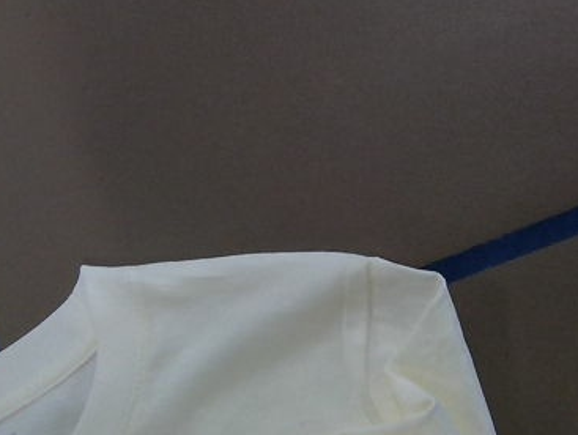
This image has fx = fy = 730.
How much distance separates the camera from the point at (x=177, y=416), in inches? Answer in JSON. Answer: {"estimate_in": 12.4}
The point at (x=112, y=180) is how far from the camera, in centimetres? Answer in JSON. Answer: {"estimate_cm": 34.0}
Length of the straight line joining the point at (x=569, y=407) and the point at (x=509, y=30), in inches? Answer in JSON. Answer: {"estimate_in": 5.8}
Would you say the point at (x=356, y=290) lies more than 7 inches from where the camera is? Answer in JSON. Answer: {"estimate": true}
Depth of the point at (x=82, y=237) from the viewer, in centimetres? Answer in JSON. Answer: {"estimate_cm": 34.3}
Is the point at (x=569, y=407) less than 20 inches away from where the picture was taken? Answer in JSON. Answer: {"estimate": true}
